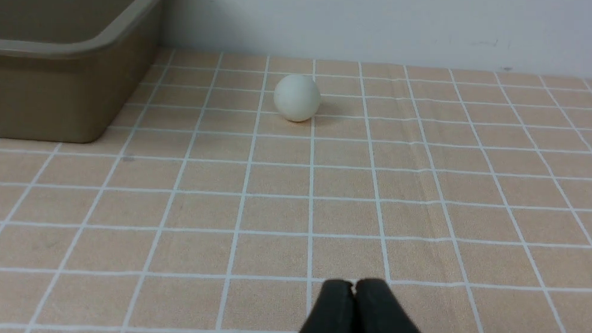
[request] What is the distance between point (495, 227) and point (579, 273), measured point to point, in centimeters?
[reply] ~6.0 cm
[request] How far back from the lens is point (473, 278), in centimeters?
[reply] Approximately 33.0 cm.
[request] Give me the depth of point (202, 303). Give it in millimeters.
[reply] Close to 309 mm.
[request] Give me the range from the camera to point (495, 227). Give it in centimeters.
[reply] Point (495, 227) sits about 36.9 cm away.
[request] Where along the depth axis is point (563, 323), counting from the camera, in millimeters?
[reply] The depth is 303 mm.
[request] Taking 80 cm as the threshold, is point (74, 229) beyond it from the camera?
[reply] no
